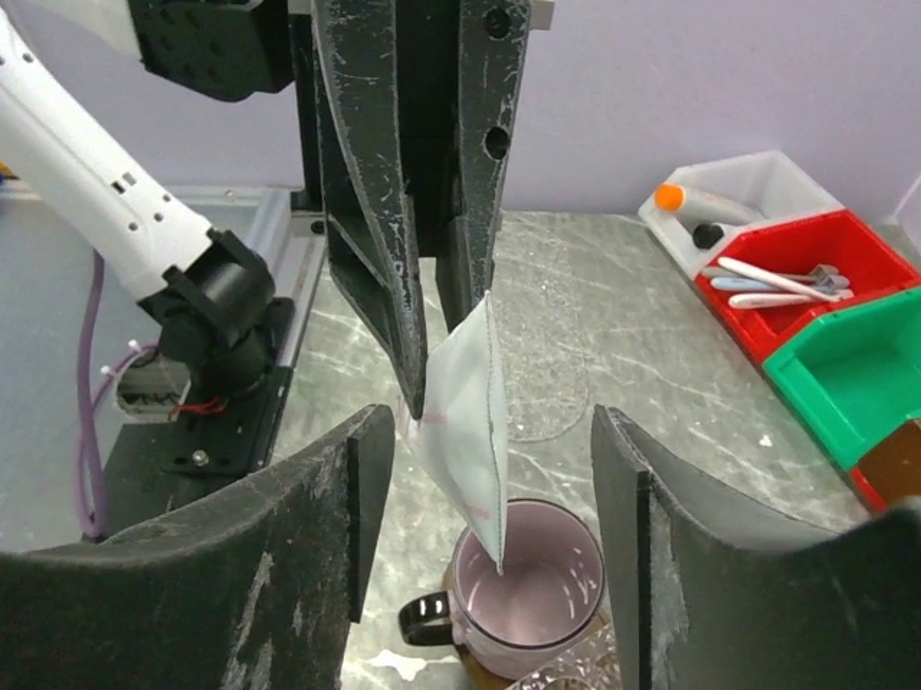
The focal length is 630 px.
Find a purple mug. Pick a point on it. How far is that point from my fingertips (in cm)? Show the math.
Where the fingertips would meet: at (492, 420), depth ≈ 14.9 cm
Purple mug: at (515, 614), depth ≈ 41.8 cm
Forward = object depth - fingertip depth = 41.8 - 14.9 = 26.9 cm
Right of the fingertips ≈ 0.5 cm
Down from the fingertips ≈ 16.4 cm
Straight-line distance = √(forward² + right² + down²) = √(26.9² + 0.5² + 16.4²) = 31.5 cm
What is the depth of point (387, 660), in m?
0.425
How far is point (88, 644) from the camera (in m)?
0.048
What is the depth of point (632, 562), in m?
0.098
